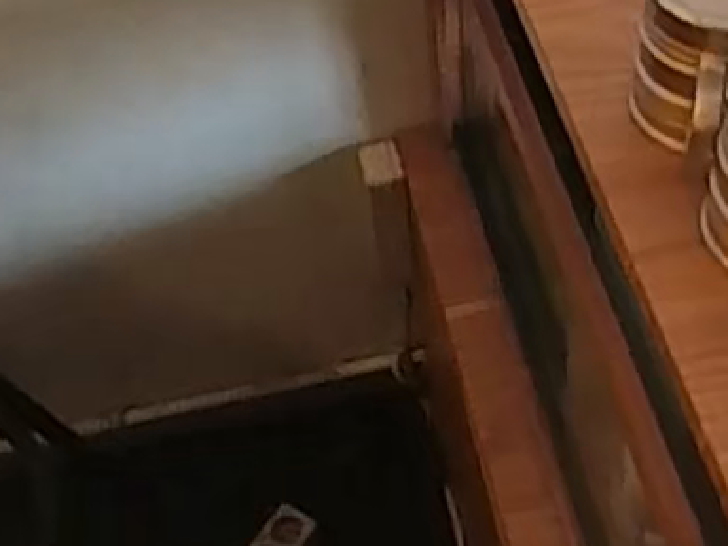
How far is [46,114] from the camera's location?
1.078 m

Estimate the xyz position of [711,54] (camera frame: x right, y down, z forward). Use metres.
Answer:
(0.153, -0.096, 0.474)

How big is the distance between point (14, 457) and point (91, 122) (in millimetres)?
534

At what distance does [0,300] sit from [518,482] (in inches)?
25.13

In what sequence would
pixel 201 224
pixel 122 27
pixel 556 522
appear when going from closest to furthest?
pixel 556 522 < pixel 122 27 < pixel 201 224

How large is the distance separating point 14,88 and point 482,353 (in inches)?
19.37

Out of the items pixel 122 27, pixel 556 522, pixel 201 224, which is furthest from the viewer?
pixel 201 224

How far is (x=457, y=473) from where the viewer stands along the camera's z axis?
140.1 centimetres

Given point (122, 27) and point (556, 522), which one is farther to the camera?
point (122, 27)

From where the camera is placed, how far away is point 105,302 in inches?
51.12

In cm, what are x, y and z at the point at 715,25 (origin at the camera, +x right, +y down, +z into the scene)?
(15.1, -10.6, 46.4)

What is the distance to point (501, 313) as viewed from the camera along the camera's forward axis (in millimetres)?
1006

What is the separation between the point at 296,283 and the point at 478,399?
1.304 ft

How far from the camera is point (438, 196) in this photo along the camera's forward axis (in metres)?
1.136

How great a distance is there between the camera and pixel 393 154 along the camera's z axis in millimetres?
1140

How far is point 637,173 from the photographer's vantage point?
1.732 feet

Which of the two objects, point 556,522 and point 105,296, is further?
point 105,296

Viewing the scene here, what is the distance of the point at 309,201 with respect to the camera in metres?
1.270

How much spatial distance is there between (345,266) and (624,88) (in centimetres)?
77.6

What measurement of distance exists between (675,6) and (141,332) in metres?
0.952

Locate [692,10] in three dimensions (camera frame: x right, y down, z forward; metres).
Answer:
(0.142, -0.113, 0.466)

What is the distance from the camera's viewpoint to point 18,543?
140.0cm

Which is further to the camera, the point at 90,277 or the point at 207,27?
the point at 90,277
